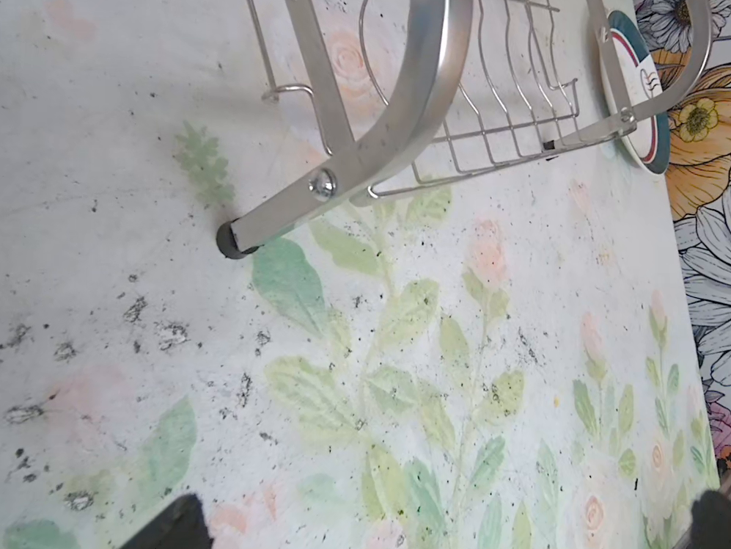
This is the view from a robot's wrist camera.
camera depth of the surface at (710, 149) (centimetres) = 66.7
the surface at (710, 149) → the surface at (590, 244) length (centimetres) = 40.1
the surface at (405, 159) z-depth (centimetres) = 14.3
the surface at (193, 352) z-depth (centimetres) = 21.5
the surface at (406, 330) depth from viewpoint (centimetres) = 28.7
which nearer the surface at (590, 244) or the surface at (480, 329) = surface at (480, 329)
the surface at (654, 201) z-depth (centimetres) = 59.2
